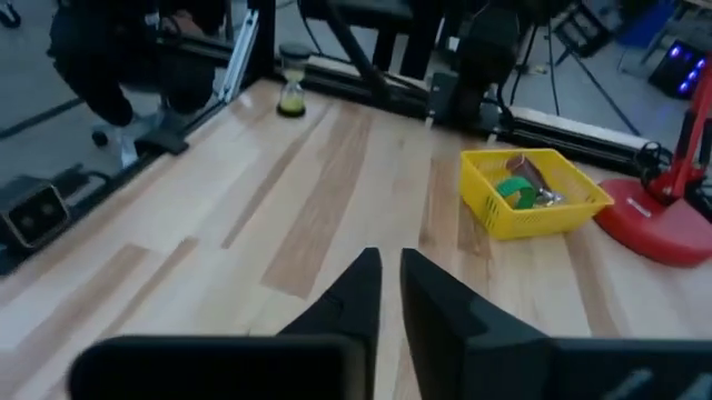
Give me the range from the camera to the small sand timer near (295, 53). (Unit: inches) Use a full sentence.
The camera is separated from the small sand timer near (295, 53) by 20.0 inches.
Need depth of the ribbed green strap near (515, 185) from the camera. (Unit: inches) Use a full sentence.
From where the picture was taken, the ribbed green strap near (515, 185) is about 15.6 inches away.
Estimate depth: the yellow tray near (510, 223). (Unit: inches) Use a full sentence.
From the look of it, the yellow tray near (510, 223) is 15.3 inches from the camera.
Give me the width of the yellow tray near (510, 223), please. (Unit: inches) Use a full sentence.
The real-world width of the yellow tray near (510, 223) is close to 6.5 inches.
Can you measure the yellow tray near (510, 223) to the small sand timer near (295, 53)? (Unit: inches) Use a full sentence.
The direct distance between the yellow tray near (510, 223) and the small sand timer near (295, 53) works out to 14.3 inches.
